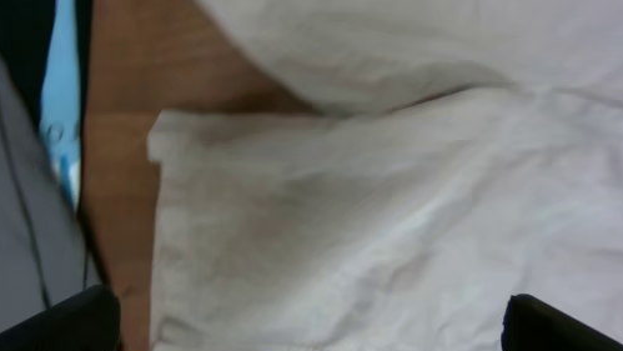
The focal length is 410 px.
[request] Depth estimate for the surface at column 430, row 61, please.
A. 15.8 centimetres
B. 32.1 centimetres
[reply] B
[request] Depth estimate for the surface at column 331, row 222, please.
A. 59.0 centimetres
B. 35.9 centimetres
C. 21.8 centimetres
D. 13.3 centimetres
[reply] B
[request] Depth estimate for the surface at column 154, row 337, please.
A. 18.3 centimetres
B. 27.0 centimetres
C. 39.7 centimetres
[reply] C
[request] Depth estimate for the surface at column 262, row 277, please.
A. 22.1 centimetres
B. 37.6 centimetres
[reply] B
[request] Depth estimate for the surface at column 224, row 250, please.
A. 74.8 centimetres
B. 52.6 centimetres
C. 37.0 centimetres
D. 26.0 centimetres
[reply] C
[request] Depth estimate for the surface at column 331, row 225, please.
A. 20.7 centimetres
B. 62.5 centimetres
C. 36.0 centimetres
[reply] C
